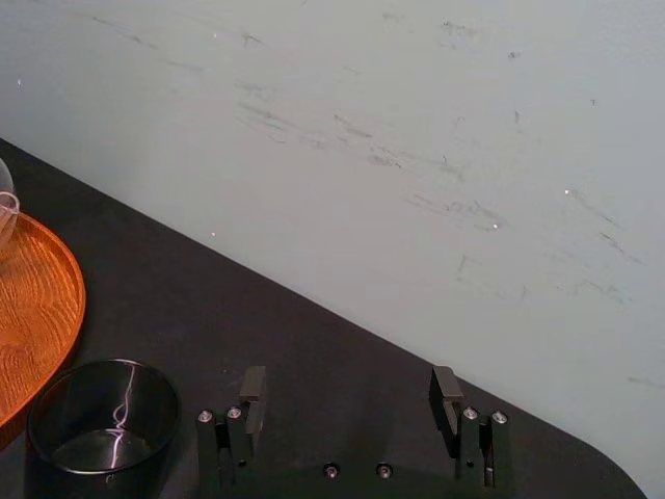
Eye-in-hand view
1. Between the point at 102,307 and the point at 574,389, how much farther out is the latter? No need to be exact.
0.06 m
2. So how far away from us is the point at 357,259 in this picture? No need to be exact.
0.41 m
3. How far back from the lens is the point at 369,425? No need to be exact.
0.32 m
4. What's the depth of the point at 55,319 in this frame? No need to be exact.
0.29 m
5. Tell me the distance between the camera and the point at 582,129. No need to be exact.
0.32 m
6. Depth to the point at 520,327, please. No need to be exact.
0.39 m
